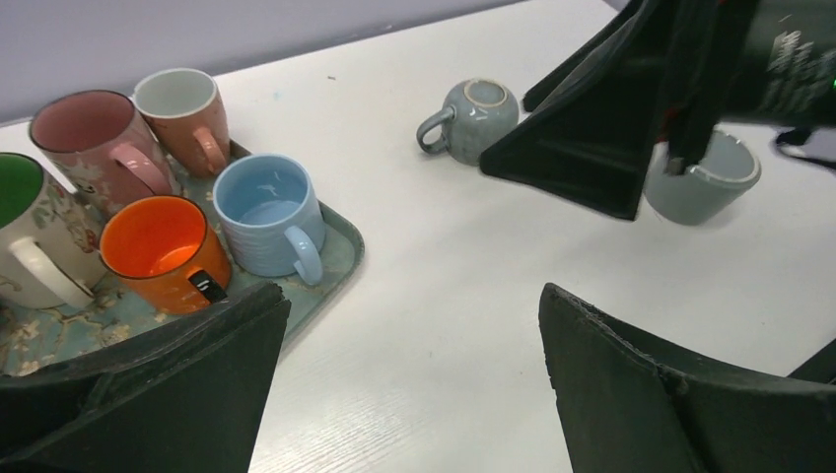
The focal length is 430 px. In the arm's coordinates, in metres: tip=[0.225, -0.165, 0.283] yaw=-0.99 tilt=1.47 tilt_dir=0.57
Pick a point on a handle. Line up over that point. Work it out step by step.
Handle: pixel (71, 291)
Where the gripper would land: (396, 428)
Gap right in the picture ~ -0.272 m
Gap up in the picture ~ 0.085 m
Picture right, in the arm's axes = (cos(yaw), sin(yaw)) = (cos(-0.99), sin(-0.99)) = (0.549, -0.836)
Picture up, in the arm's axes = (-sin(yaw), cos(yaw)) = (0.836, 0.549)
Move = gap right * picture right + gap up * picture up = -0.272 * (0.549, -0.836) + 0.085 * (0.836, 0.549) = (-0.078, 0.274) m
Goal = tip + move = (0.225, -0.165) + (-0.078, 0.274) = (0.147, 0.109) m
Distance to move = sqrt((-0.078)**2 + 0.274**2) = 0.285 m
Already lined up (within 0.02 m)? 0.285 >= 0.02, so no
